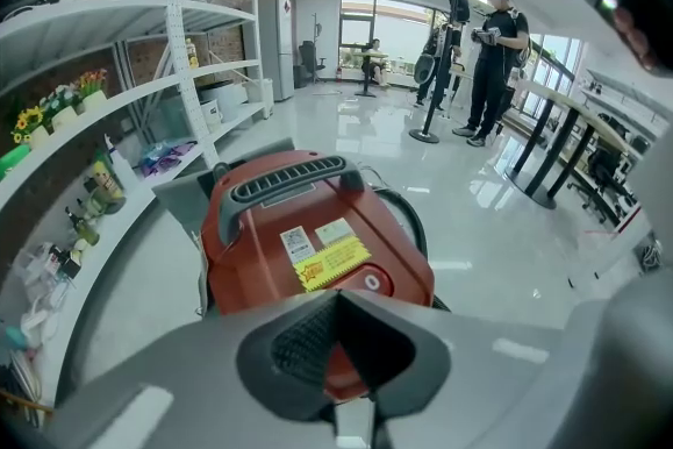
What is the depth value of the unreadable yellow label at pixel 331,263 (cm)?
12.7
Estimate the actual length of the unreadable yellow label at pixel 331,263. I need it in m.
0.053
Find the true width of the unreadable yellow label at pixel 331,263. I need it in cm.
2.3
